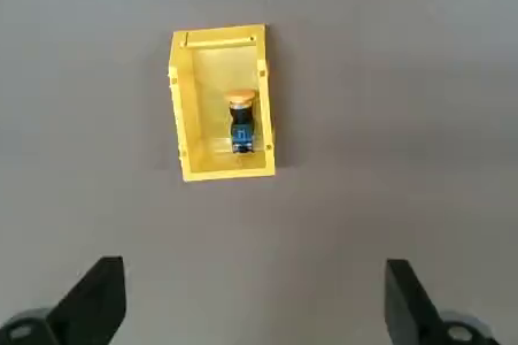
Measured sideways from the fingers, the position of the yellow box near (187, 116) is 11.5 centimetres to the left.
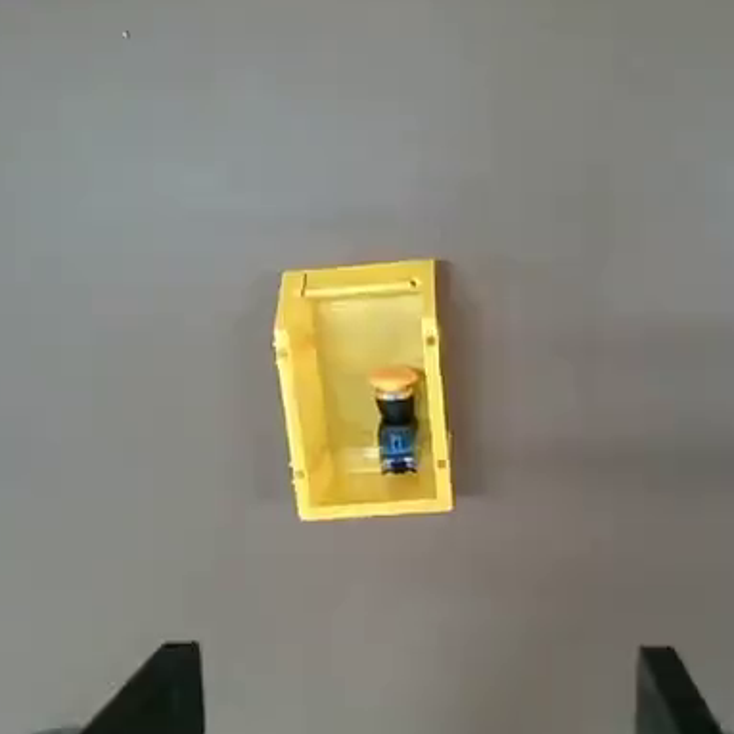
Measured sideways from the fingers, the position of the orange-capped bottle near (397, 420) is 4.9 centimetres to the left.
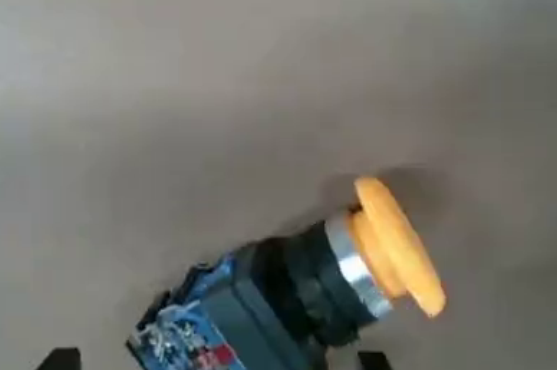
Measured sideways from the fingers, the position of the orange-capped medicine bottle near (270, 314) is 1.3 centimetres to the right.
